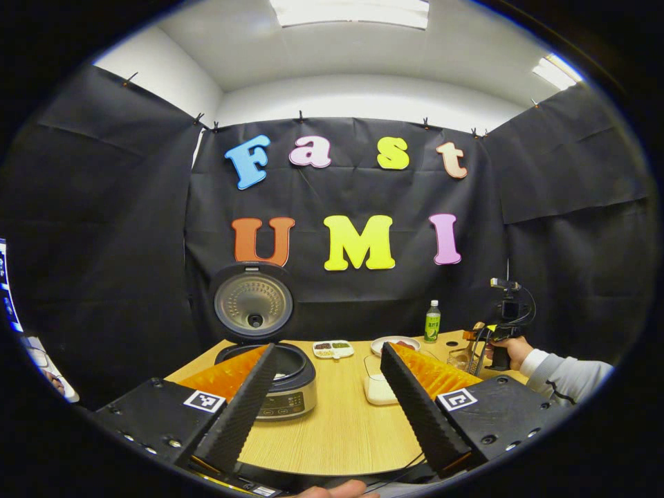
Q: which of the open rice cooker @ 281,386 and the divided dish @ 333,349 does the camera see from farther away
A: The divided dish.
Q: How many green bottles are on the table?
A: There is one green bottle.
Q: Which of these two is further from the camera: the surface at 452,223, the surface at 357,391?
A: The surface at 452,223.
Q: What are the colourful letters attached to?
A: The black curtain behind the table
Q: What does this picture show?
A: A fisheye view from between two gripper jaws shows a wooden table with a rice cooker, dishes and a bottle, in front of black curtains with colourful letters on them.
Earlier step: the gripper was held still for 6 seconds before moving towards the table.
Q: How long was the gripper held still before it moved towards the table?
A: It was held still for 6 seconds.
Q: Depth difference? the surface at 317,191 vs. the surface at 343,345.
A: 25.3 cm.
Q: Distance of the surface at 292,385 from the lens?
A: 32.8 cm.
